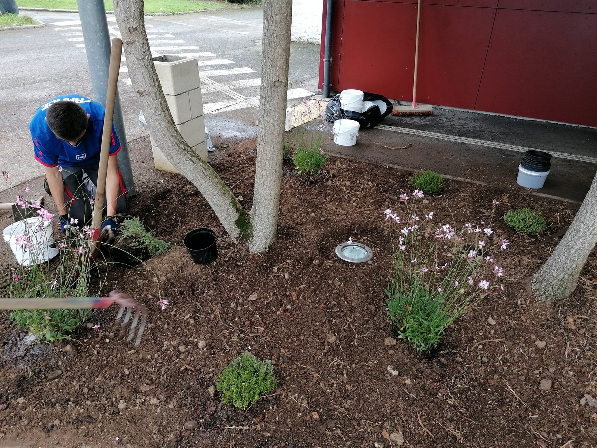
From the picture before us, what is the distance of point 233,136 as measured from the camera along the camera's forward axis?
5.70m

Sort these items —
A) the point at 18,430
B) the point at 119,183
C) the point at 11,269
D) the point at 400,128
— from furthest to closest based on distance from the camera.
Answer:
the point at 400,128 > the point at 119,183 > the point at 11,269 > the point at 18,430

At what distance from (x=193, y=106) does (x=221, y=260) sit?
2092mm

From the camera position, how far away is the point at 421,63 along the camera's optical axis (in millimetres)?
6699

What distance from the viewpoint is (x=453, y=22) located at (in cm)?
622

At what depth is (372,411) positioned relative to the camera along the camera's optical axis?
85.0 inches

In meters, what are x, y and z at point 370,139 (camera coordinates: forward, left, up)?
(5.66, -1.02, 1.19)

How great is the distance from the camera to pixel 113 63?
257 centimetres

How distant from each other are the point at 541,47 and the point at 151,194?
5.90 m

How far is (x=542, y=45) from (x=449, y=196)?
364 centimetres

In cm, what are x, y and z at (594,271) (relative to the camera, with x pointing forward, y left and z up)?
(300, -223, -36)

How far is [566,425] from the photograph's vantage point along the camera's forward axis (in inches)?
82.4

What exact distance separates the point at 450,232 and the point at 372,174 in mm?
1898

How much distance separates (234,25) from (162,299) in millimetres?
15757

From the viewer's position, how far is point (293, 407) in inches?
85.4

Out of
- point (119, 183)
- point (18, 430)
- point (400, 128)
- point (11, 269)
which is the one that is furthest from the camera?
point (400, 128)

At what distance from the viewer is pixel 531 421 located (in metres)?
2.12

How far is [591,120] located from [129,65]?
21.9 feet

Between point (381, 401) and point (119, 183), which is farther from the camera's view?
point (119, 183)

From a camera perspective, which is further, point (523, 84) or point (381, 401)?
point (523, 84)

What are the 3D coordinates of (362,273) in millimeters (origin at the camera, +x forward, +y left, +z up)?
(3010, -482, -373)

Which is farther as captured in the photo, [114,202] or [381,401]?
[114,202]

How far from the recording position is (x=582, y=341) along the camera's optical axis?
98.3 inches
